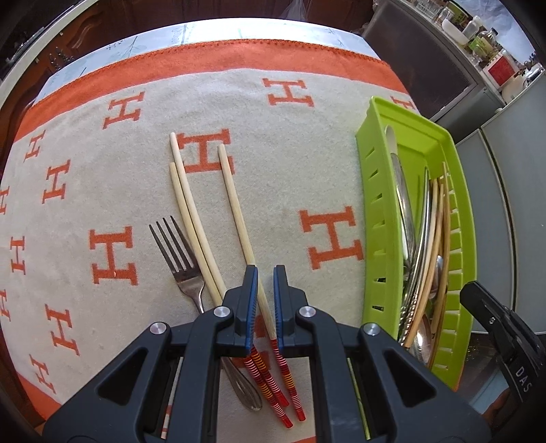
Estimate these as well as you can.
The desk at pixel [290, 164] and the spot at [175, 270] are 11.9 centimetres apart.
Of the spot at [332, 214] and the spot at [175, 270], the lower depth value goes to the spot at [175, 270].
The distance between the lens and the green tray at pixel [370, 191] is 15.3 centimetres.
The spot at [265, 268] appears at a camera distance of 14.1 centimetres.
In camera coordinates, the desk at pixel [290, 164] has a depth of 16.5 centimetres.
The spot at [315, 137] has a depth from the camera of 17.6 centimetres.
Between the spot at [405, 242] and the spot at [325, 57], the lens is nearest to the spot at [405, 242].
